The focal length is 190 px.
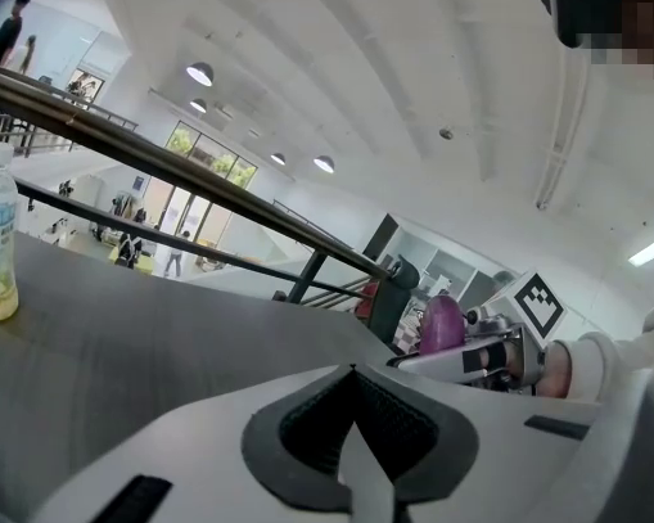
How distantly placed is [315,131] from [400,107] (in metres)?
2.878

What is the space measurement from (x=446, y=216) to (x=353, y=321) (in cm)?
379.7

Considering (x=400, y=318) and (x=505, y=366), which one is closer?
(x=505, y=366)

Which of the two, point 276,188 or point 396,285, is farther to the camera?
point 276,188

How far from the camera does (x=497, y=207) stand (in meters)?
2.854

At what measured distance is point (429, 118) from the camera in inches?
111.28

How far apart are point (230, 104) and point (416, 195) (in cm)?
611.3

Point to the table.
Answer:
(139, 325)

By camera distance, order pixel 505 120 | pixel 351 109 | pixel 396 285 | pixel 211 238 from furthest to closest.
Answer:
pixel 211 238
pixel 351 109
pixel 505 120
pixel 396 285

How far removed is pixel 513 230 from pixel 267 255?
22.742 feet

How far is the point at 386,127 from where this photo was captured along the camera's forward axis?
12.351 feet

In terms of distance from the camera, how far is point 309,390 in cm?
7.9

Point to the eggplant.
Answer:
(441, 323)

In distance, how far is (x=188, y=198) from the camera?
6019mm

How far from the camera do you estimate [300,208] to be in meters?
6.657

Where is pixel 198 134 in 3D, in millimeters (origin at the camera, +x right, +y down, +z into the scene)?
(-4443, -4239, 5358)

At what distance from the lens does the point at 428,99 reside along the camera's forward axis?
2458 mm

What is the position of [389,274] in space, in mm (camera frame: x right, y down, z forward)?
(388, 80, 1147)

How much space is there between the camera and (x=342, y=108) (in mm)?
3854
